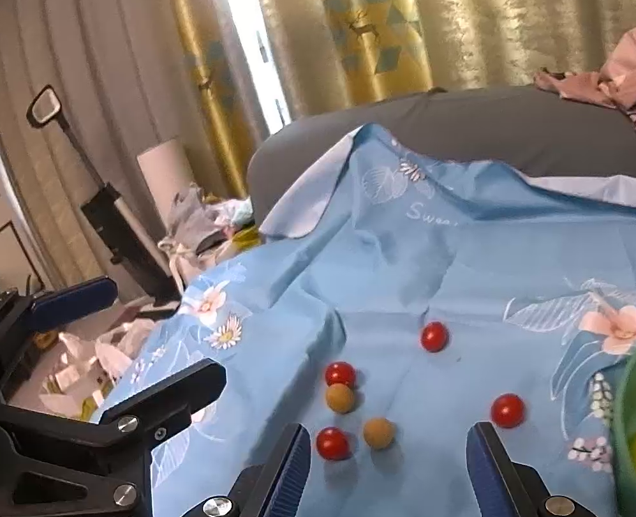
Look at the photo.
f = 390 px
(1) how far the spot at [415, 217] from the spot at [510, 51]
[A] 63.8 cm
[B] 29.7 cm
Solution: [A]
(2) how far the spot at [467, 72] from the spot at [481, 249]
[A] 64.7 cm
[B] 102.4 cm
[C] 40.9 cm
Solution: [A]
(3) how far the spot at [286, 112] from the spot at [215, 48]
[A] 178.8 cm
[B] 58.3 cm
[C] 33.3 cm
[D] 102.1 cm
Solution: [C]
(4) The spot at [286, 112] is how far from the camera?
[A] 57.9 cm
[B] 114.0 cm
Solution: [B]
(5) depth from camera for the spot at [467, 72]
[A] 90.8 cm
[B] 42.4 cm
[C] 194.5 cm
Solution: [A]
